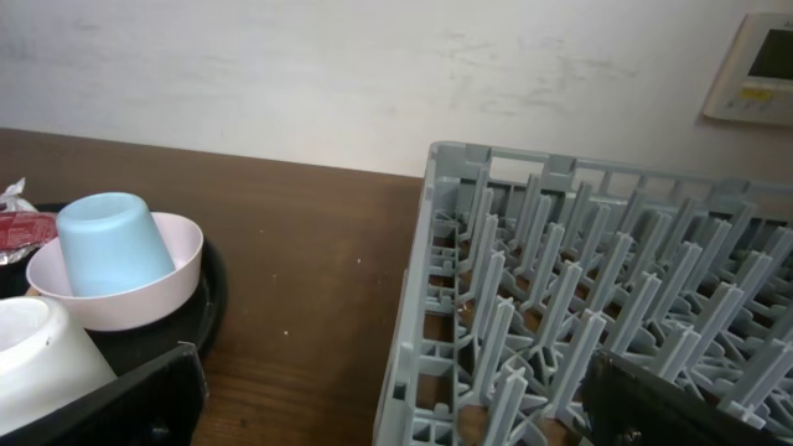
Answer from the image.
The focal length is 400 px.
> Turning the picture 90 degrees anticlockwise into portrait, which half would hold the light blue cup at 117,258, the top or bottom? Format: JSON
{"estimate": "bottom"}
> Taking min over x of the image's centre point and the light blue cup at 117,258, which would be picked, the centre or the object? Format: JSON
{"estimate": "the object"}
